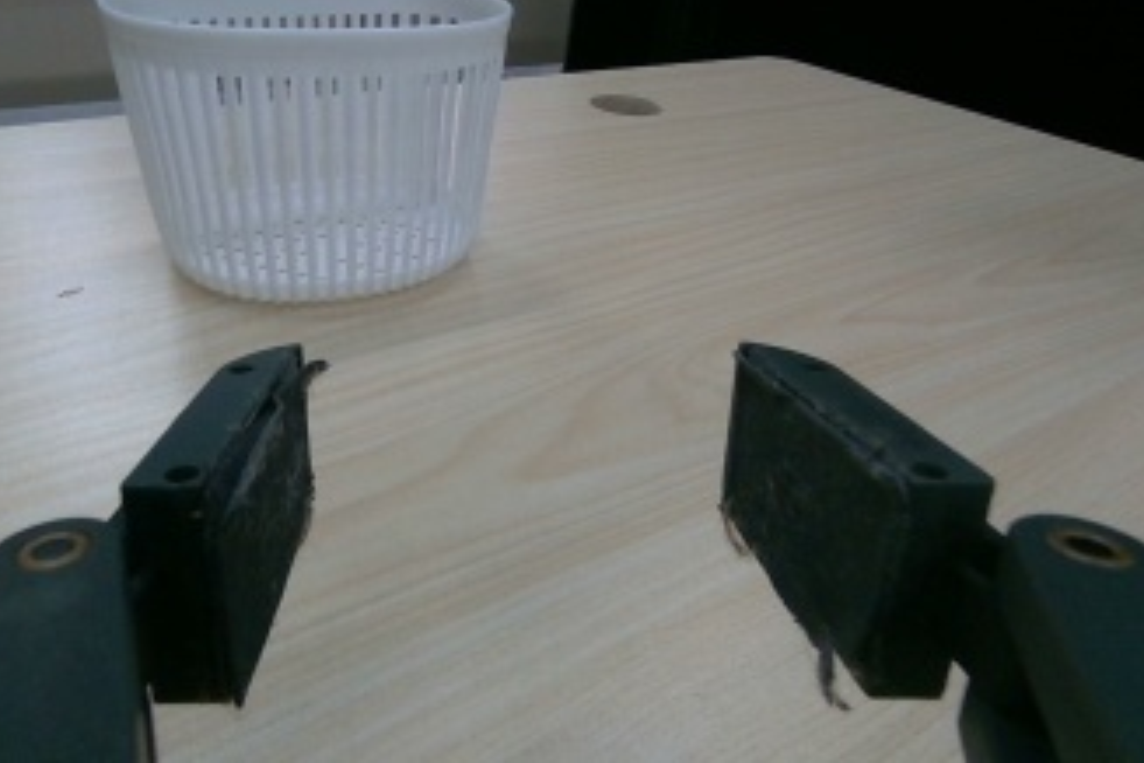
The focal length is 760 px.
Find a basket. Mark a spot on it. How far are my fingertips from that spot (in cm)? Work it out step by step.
Where the fingertips would meet: pixel (526, 393), depth ≈ 11.4 cm
Basket: pixel (309, 85), depth ≈ 22.1 cm
Forward = object depth - fingertip depth = 22.1 - 11.4 = 10.7 cm
Right of the fingertips ≈ -5.4 cm
Down from the fingertips ≈ -8.3 cm
Distance = sqrt(forward^2 + right^2 + down^2) = sqrt(10.7^2 + (-5.4)^2 + (-8.3)^2) = 14.6 cm
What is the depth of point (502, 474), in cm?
20.8
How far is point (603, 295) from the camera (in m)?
0.294
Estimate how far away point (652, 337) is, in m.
0.272
